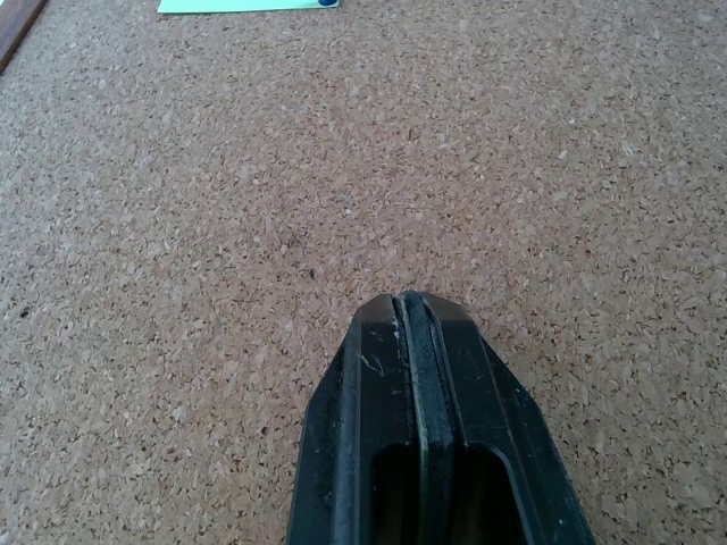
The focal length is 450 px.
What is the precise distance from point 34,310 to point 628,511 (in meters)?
0.150

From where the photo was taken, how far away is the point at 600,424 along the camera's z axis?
9.3 centimetres

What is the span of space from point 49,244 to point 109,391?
2.08 inches

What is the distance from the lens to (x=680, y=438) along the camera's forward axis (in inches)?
3.54

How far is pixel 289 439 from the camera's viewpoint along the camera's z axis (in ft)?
0.325

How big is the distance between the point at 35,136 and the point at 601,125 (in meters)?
0.181

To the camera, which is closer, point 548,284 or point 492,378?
point 492,378

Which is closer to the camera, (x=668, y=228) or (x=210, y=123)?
(x=668, y=228)

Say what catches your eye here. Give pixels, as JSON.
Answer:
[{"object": "blue pushpin", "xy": [326, 3]}]

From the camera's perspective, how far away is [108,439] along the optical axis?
0.104 metres

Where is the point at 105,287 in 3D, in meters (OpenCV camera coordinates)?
(-0.070, 0.003, 0.122)

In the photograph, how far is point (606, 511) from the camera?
0.283 feet

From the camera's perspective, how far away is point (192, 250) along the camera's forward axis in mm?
124

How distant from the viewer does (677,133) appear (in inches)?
4.74

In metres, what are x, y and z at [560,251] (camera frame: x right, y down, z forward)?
(0.049, -0.006, 0.110)

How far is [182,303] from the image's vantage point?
0.384 ft

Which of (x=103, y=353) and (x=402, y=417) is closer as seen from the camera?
(x=402, y=417)

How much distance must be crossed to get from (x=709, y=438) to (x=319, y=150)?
0.383ft
